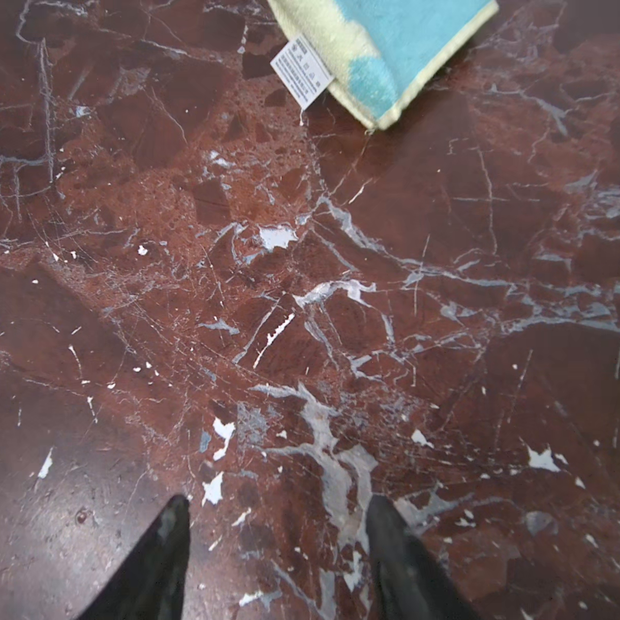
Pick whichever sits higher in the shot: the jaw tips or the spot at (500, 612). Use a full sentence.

The jaw tips are higher in the shot.

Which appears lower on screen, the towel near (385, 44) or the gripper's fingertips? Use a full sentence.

The gripper's fingertips are lower in the image.

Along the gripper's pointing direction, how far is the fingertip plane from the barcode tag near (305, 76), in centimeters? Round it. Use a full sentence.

The approach depth from the fingertips to the barcode tag near (305, 76) is about 18 cm.

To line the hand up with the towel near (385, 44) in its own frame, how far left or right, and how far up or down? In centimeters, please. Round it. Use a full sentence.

In the tool frame, pointing the fingers straight at the towel near (385, 44) calls for a shift of 7 cm right and 13 cm up.

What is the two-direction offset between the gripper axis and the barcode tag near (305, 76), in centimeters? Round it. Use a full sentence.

To line the gripper up with the barcode tag near (305, 76) in its own frame, it should move 2 cm right and 11 cm up.

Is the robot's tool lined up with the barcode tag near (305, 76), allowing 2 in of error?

No

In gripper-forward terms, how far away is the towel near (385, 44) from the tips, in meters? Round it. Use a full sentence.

Moving straight along its axis, the tool tip reaches the level of the towel near (385, 44) after 0.19 m.

